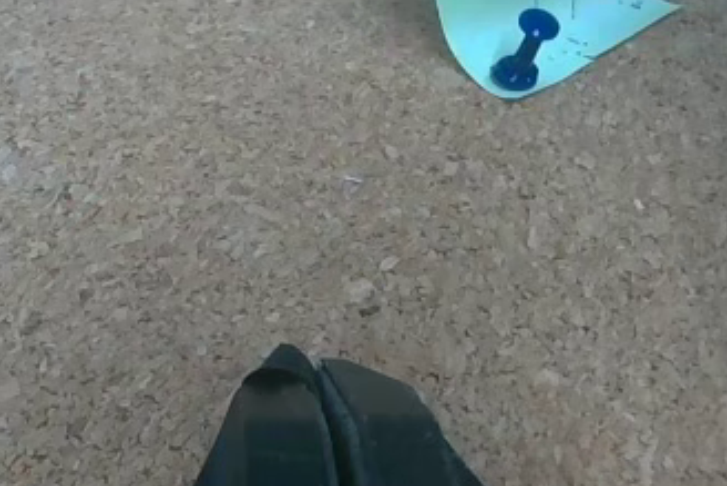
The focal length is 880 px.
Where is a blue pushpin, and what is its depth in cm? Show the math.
Position in the image: (517, 72)
Edge pixels: (506, 89), (545, 12)
Apparent size = √((545 - 506)² + (89 - 12)²) = 86 px
Actual size ≈ 1.4 cm
Distance from the camera = focal length × actual size / apparent size = 880 × 1.4 / 86 = 14.3 cm
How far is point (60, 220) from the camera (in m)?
0.13
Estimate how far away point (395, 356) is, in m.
0.11
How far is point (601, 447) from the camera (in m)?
0.11
